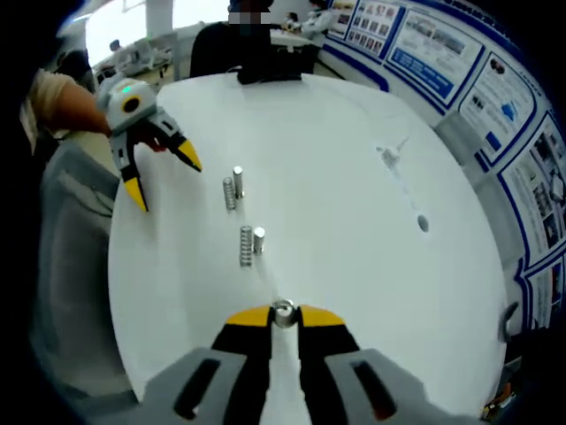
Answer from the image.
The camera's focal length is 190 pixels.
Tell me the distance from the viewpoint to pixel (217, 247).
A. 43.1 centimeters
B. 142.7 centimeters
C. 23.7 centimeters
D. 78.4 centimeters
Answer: C
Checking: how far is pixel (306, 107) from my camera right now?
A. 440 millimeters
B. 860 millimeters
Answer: A
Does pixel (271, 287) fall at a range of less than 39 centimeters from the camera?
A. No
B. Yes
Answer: B
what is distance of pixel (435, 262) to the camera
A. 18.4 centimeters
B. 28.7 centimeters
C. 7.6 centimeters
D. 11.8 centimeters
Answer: B
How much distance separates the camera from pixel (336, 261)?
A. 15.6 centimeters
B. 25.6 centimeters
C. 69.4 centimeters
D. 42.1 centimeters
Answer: B
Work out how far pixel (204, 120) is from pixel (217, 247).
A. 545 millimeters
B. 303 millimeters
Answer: B
